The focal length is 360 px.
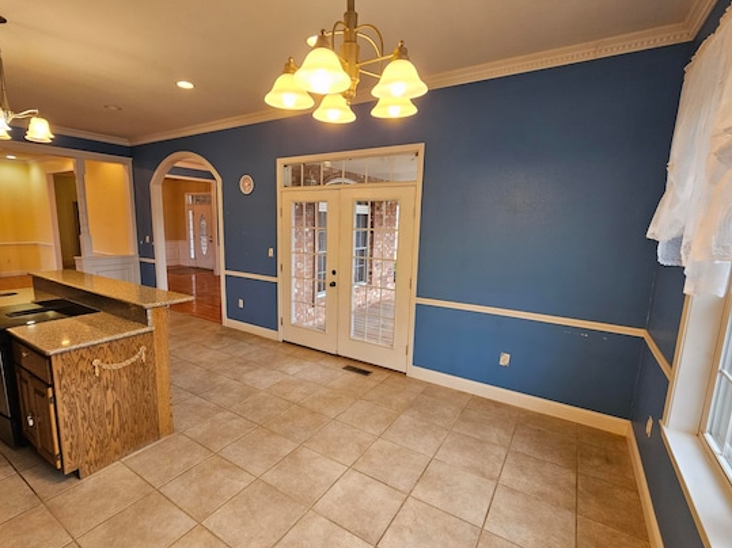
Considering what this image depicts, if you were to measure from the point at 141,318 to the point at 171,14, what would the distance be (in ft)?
6.33

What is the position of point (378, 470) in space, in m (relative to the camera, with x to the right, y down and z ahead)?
(0.07, 1.23, 2.23)

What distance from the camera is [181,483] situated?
2.00m

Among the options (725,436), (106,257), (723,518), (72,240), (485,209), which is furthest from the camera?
(72,240)

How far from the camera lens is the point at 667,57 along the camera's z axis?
243 centimetres

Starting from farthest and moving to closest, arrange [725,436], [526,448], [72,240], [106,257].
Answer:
[72,240] → [106,257] → [526,448] → [725,436]

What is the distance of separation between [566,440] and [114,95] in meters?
5.15

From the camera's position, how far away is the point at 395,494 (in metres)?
2.04

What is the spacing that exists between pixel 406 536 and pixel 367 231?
2.61m

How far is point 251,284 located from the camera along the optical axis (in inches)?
182

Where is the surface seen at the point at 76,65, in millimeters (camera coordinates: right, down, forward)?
(-2437, -1750, 2865)

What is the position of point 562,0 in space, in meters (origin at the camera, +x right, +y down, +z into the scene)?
(1.09, -1.52, 2.10)

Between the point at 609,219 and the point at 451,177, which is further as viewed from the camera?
the point at 451,177

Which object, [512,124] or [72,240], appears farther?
[72,240]

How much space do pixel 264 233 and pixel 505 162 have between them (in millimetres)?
2828

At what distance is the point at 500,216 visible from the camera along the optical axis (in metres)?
3.02

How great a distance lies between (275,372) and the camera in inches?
139

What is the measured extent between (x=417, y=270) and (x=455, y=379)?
1065mm

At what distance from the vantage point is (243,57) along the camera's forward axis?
2.75m

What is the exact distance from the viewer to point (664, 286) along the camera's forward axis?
2344 mm

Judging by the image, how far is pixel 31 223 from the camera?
7.90 m

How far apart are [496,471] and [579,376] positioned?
1.11 metres

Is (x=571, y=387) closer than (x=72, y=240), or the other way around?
(x=571, y=387)
